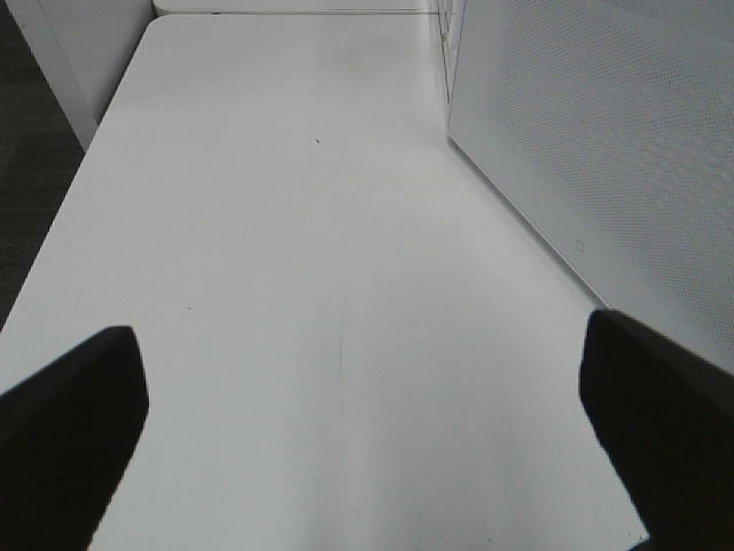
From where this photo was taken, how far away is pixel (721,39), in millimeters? 266
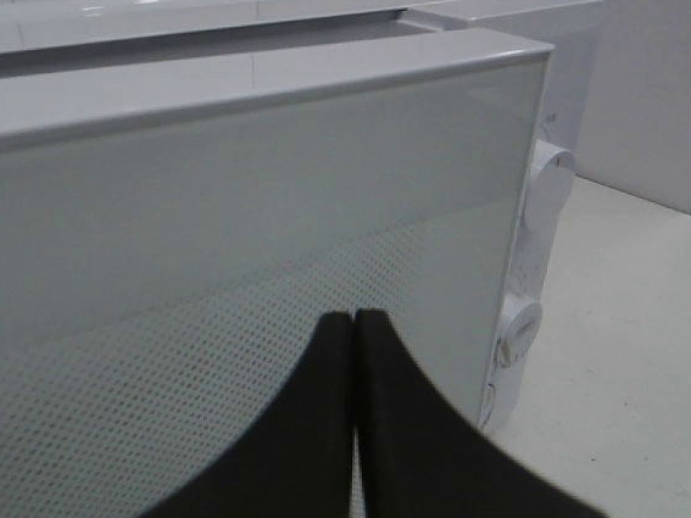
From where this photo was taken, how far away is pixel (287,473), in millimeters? 68
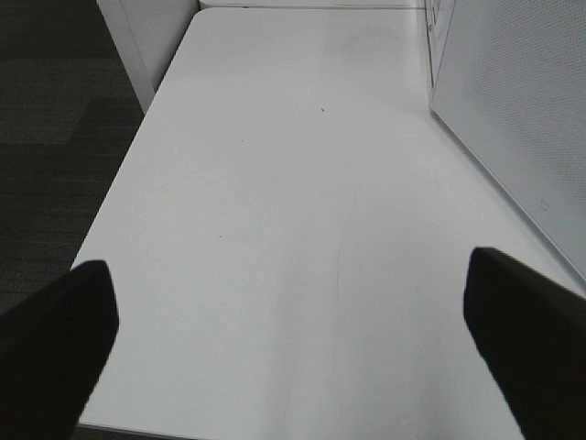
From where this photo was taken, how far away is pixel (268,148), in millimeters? 503
